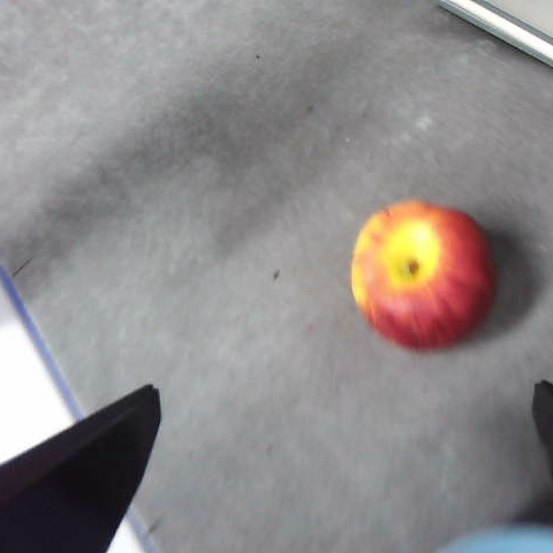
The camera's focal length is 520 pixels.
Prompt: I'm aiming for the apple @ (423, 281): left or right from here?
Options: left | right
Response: right

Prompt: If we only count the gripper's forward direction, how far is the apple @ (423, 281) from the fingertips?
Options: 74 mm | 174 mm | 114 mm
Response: 114 mm

